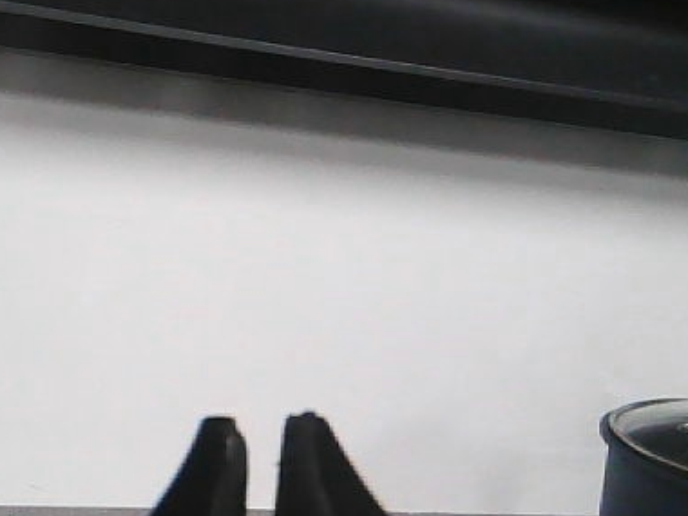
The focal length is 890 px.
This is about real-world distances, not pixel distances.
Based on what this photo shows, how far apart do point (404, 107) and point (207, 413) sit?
0.262 m

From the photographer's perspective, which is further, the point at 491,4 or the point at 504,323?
the point at 504,323

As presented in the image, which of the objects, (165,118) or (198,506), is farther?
(165,118)

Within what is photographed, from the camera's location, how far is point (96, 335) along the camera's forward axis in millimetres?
606

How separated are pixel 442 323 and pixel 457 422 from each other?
7.9cm

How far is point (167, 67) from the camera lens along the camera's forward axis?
530 millimetres

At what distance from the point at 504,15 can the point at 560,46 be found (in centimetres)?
4.3

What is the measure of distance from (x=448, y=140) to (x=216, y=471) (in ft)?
1.905

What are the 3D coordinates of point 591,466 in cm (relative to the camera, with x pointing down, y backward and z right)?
(16.3, -73.0, 19.2)

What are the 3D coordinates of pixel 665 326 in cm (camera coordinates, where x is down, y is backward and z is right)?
(5.3, -73.0, 25.0)

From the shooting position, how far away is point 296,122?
624 millimetres

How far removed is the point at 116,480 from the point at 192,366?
3.81 inches

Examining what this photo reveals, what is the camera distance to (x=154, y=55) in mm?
526

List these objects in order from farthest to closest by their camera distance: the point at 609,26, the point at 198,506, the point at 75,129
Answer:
the point at 609,26 → the point at 75,129 → the point at 198,506

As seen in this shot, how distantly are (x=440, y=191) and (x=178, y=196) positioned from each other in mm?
192

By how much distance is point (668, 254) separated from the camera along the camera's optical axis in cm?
72.1

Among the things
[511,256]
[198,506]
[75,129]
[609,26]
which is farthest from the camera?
[511,256]

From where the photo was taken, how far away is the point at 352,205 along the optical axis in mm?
644

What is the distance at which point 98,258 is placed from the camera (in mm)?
598

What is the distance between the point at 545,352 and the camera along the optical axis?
0.703m

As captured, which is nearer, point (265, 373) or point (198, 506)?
point (198, 506)

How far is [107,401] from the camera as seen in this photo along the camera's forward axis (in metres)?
0.617

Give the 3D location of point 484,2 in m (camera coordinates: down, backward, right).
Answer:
(-0.170, -0.599, 0.093)
